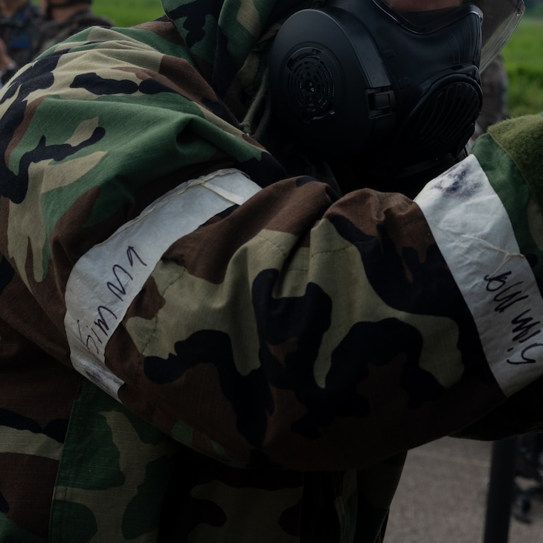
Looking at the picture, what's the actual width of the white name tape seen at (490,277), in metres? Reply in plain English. The width across the white name tape seen at (490,277) works out to 0.068 metres.
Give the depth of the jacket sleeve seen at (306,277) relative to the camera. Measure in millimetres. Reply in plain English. The range from the camera to the jacket sleeve seen at (306,277) is 1469 millimetres.
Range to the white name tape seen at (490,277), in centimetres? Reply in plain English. The range from the camera to the white name tape seen at (490,277) is 146.4 centimetres.
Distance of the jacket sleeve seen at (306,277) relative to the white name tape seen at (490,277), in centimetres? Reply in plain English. Straight-line distance, the white name tape seen at (490,277) to the jacket sleeve seen at (306,277): 17.5 centimetres.
